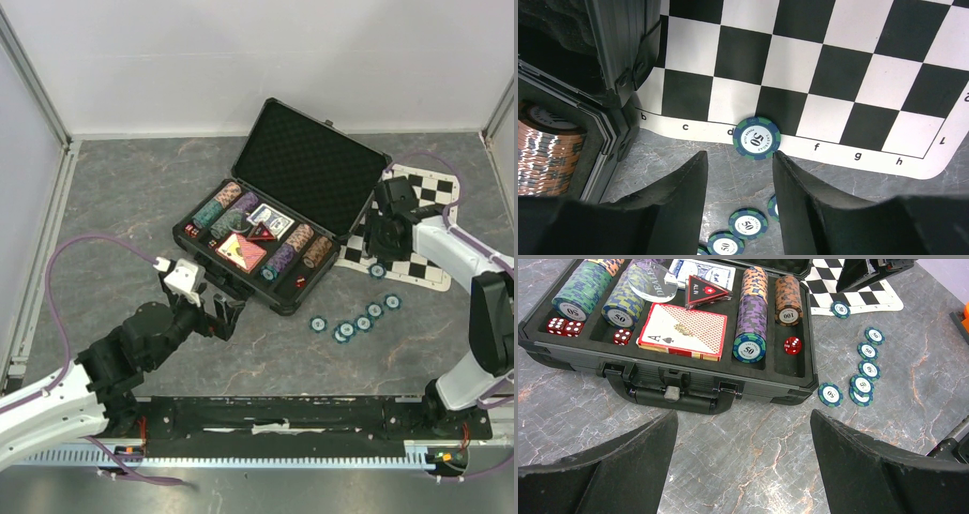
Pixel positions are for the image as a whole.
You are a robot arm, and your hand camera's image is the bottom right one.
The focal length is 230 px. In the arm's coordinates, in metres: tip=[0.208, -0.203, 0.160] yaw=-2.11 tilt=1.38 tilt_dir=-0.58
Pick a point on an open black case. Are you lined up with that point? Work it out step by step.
Open black case: at (581, 357)
Where the gripper would land, going straight down: (722, 459)
Gap right in the image ~ -0.159 m
Gap up in the image ~ 0.090 m
Image right, in the arm's axes = (cos(yaw), sin(yaw)) = (cos(-2.11), sin(-2.11)) = (-0.513, -0.858)
Image up, in the arm's axes = (-sin(yaw), cos(yaw)) = (0.858, -0.513)
Move = gap right * image right + gap up * image up = -0.159 * (-0.513, -0.858) + 0.090 * (0.858, -0.513) = (0.159, 0.090) m
Goal = tip + move = (0.208, -0.203) + (0.159, 0.090) = (0.367, -0.113) m
Length of the move = sqrt(0.159**2 + 0.090**2) = 0.183 m
Lined up (within 0.02 m)? 0.183 >= 0.02, so no
